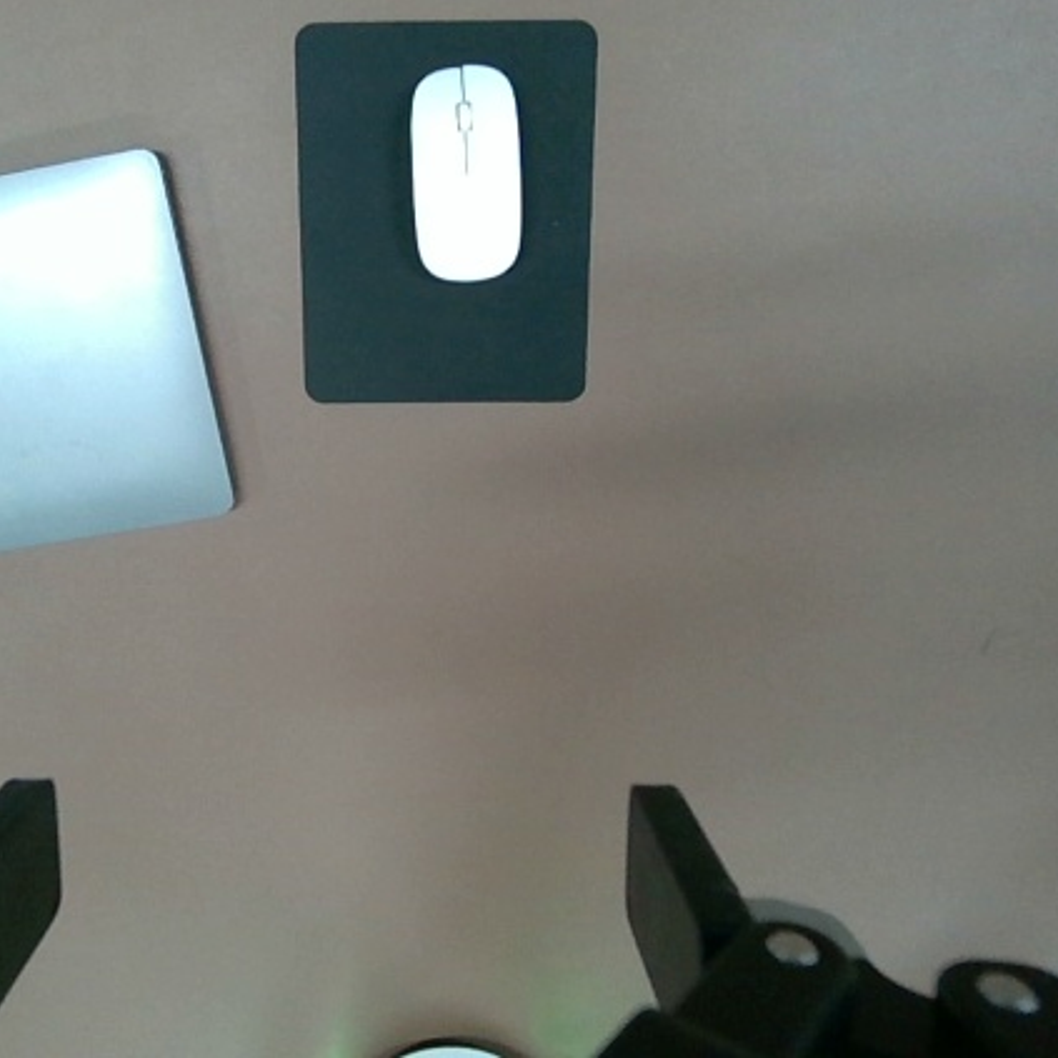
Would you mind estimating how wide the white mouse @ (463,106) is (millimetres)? I'd put it at 57 millimeters.
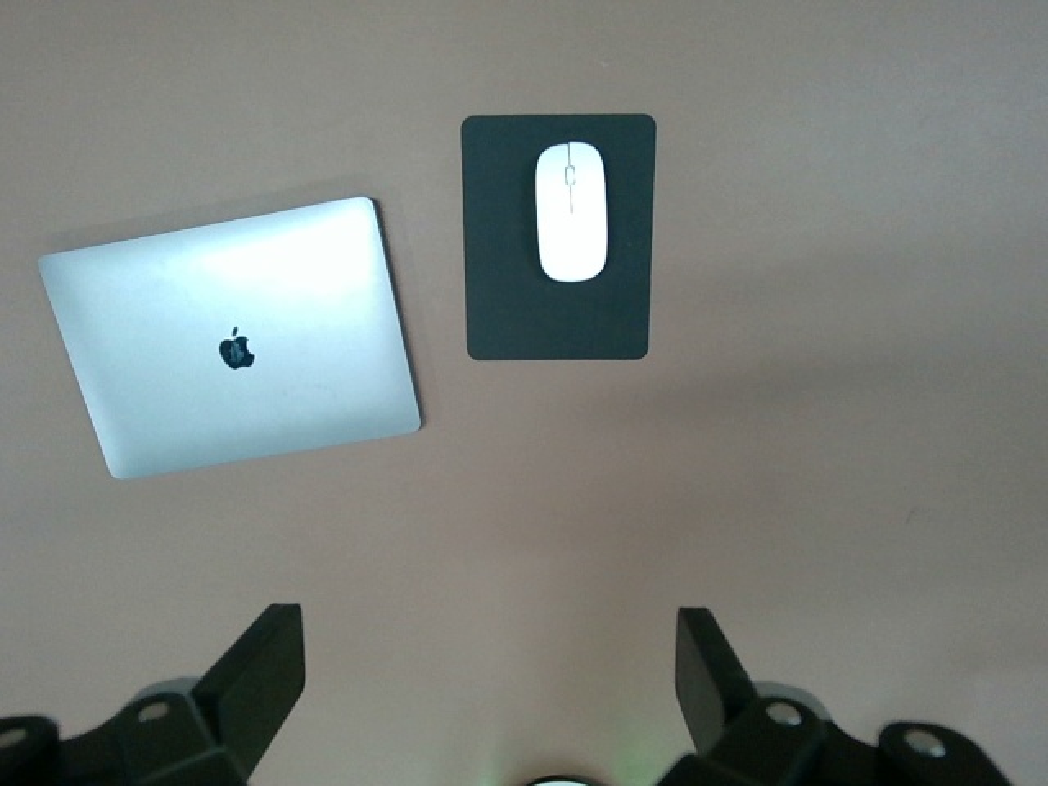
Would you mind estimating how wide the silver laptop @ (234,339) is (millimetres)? I'd put it at 212 millimeters.
